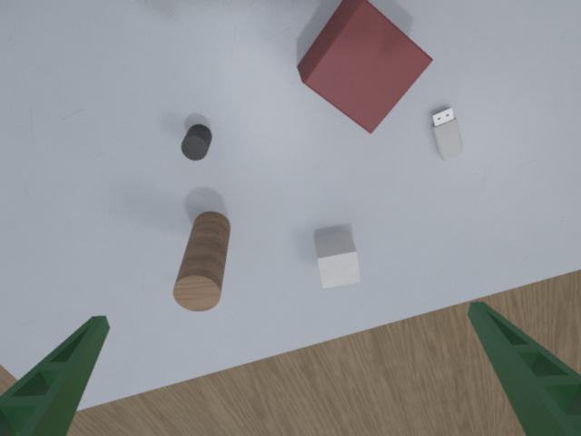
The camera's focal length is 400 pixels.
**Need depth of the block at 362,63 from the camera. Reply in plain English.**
The depth is 224 millimeters.

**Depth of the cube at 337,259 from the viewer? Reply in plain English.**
About 319 millimeters.

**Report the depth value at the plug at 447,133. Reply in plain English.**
296 millimeters, roughly.

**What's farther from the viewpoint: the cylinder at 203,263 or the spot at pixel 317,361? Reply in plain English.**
The spot at pixel 317,361 is further away.

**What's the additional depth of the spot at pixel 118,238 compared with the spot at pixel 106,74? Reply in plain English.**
Just about 66 millimeters.

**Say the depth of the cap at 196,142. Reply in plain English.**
270 millimeters.

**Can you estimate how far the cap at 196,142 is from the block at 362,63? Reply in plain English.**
Estimated: 119 millimeters.

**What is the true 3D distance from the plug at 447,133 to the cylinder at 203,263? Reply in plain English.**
roughly 199 millimeters

